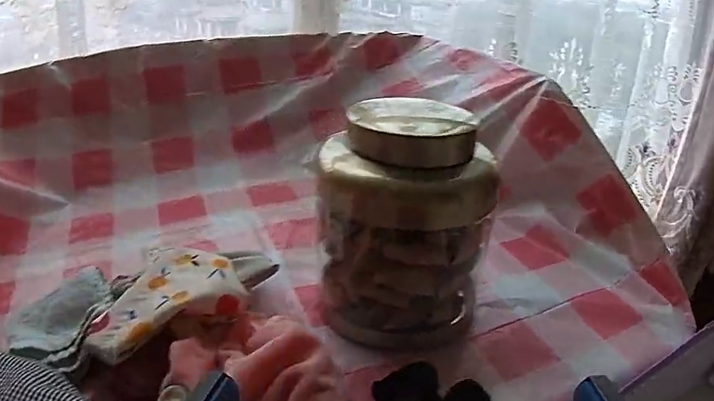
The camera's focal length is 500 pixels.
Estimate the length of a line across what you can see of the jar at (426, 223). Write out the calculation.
Real size ≈ 12.5 cm
Opposite edges: (320, 223), (490, 223)
Apparent size = 490 − 320 = 170 px
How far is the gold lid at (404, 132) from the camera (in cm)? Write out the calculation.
Real size ≈ 8.7 cm
Opposite edges: (347, 128), (475, 137)
Apparent size = √((475 − 347)² + (137 − 128)²) = 128 px
Depth = focal length × real size ÷ apparent size = 500 × 8.7 ÷ 128 = 34.0 cm
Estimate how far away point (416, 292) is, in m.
0.354
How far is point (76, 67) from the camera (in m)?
0.557
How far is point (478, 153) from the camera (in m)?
0.365
